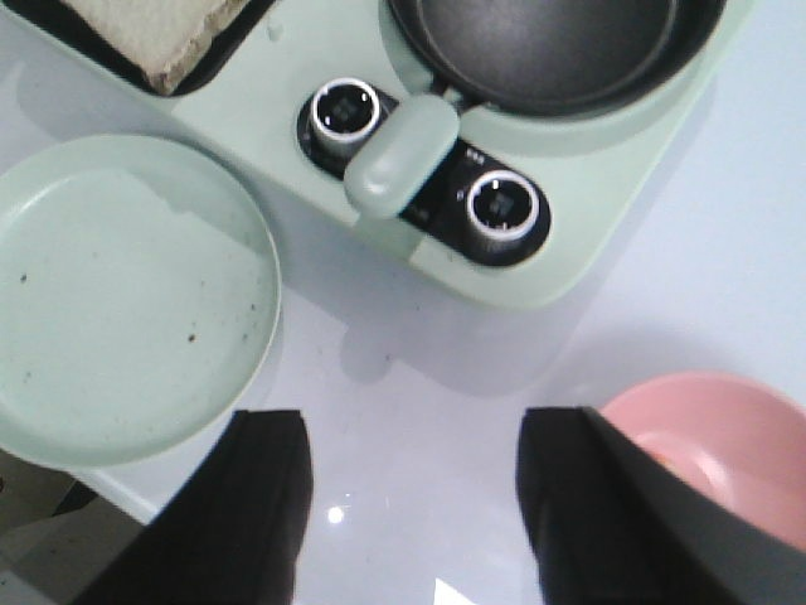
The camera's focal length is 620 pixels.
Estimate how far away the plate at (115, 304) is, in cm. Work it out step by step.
True size ≈ 17.5 cm
Edge pixels: (141, 136), (141, 459)
Size in the image = 459 - 136 = 323 px
Distance = focal length · true size / size in the image = 620 · 17.5 / 323 = 33.6 cm
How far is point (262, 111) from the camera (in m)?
0.307
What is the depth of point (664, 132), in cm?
30.5
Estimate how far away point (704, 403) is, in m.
0.299
